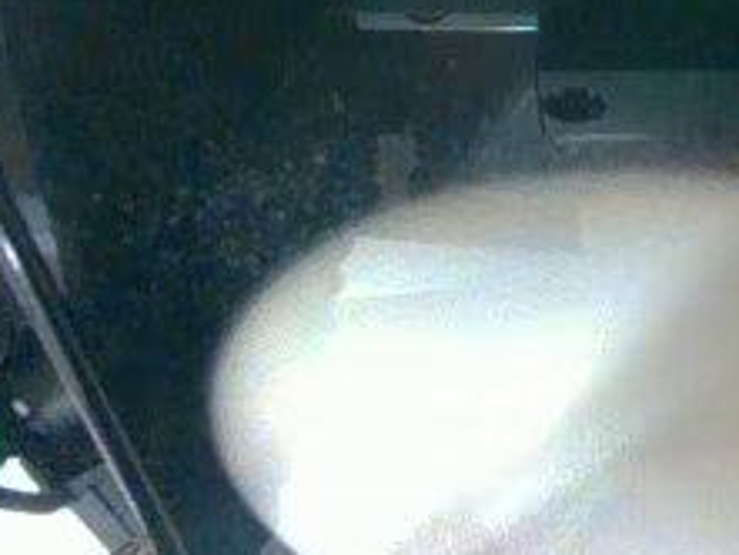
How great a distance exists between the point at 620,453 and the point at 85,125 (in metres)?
0.039

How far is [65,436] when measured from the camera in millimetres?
571

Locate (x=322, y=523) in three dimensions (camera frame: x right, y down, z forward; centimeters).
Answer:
(-0.3, 1.8, 8.4)

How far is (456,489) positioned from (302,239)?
0.024 meters

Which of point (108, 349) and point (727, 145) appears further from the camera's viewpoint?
point (108, 349)

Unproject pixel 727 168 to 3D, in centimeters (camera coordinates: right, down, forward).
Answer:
(1.9, -0.6, 5.6)

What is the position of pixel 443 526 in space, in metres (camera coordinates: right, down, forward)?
(0.006, 0.018, 0.082)

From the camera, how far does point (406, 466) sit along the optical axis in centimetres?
7.7

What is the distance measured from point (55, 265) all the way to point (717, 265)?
0.039 metres

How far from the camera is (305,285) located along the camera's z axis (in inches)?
2.60

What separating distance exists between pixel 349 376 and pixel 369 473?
1.0 cm

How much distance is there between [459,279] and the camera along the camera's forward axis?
0.064m

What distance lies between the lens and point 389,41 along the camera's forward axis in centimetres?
5.4

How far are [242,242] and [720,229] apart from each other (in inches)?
1.06

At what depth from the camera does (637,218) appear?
0.195ft

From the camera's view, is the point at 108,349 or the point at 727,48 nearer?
the point at 727,48

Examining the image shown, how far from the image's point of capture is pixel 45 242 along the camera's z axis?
69 millimetres

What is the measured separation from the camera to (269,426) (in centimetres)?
7.6

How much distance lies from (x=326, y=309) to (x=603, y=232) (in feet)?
0.057

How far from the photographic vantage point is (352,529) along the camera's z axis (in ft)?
0.275
